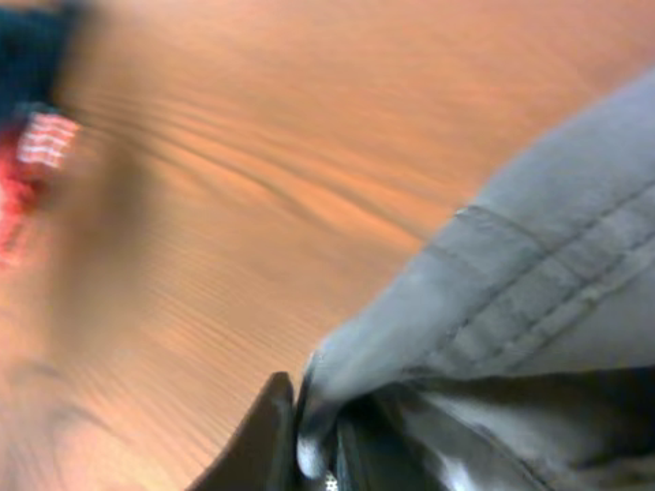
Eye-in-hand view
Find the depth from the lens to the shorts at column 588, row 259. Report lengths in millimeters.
173
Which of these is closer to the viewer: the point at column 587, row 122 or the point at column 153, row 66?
point at column 587, row 122
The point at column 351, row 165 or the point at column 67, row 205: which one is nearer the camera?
point at column 351, row 165
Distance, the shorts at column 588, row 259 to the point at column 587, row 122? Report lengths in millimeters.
60
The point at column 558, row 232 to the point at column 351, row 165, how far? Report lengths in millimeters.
116
